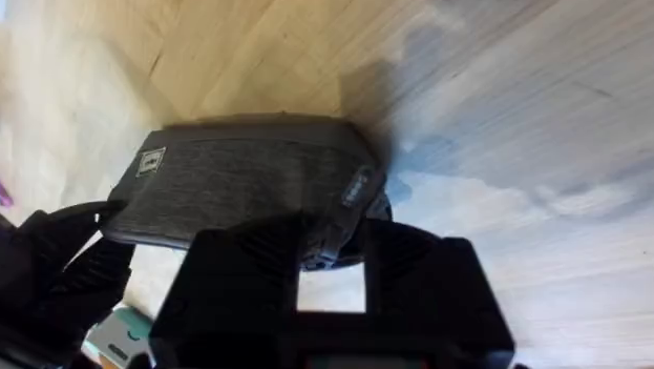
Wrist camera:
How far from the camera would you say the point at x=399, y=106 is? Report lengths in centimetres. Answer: 22.1 centimetres
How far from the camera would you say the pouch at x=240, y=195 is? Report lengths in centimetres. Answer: 23.3 centimetres
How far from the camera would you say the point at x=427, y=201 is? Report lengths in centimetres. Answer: 26.2 centimetres
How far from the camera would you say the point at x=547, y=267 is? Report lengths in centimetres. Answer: 25.3 centimetres
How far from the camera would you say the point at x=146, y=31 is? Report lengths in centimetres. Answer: 27.6 centimetres
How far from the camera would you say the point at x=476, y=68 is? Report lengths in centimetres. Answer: 18.6 centimetres
